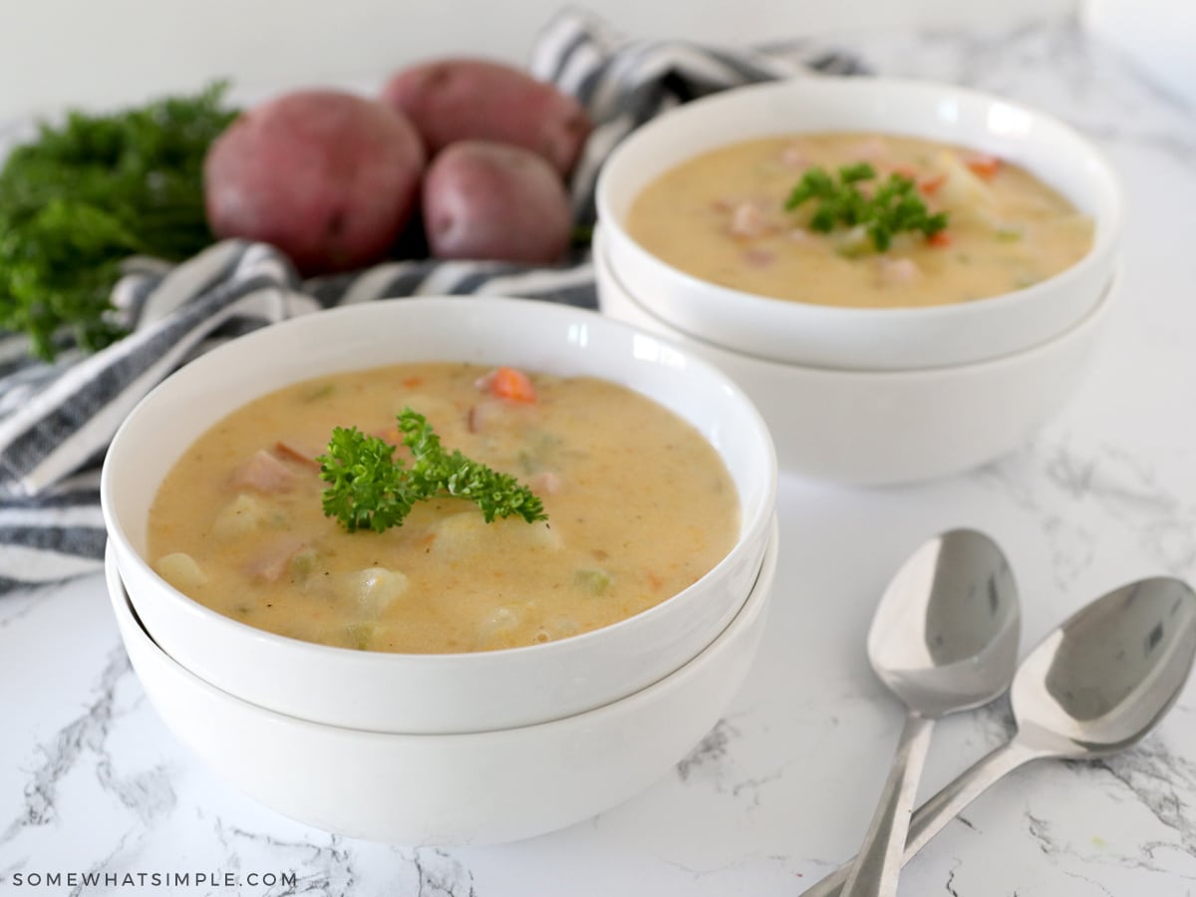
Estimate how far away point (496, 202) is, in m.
0.691
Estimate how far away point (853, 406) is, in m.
0.559
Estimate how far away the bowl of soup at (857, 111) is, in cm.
61.2
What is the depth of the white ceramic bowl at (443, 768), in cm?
44.1
